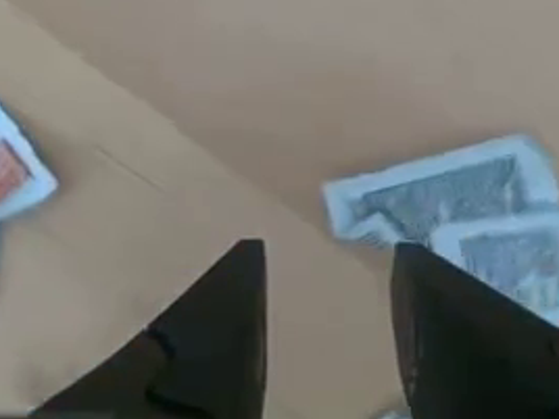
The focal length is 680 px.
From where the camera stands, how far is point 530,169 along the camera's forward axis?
174 mm

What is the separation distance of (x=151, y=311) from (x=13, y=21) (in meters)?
0.093

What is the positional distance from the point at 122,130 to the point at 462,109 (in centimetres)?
9.4

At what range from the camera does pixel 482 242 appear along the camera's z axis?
0.175 meters

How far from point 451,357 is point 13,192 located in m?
0.147

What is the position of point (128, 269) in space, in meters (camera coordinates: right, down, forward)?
(-0.043, 0.017, 0.196)

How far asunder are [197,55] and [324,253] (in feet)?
0.215

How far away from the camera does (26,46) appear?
0.193 meters

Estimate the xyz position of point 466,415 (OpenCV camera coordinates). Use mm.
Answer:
(23, 25, 84)

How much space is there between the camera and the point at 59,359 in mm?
202

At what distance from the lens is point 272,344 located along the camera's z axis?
19.2 cm

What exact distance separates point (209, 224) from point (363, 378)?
0.060m

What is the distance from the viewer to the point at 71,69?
192 mm

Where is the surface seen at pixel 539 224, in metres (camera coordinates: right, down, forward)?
(0.066, 0.004, 0.174)

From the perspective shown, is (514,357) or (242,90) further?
(242,90)

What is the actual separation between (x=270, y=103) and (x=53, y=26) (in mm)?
67

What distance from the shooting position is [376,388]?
189 millimetres

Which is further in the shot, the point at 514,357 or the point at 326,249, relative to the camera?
the point at 326,249

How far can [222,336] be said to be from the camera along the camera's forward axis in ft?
0.233

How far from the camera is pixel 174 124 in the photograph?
0.190 m

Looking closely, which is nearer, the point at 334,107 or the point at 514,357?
the point at 514,357
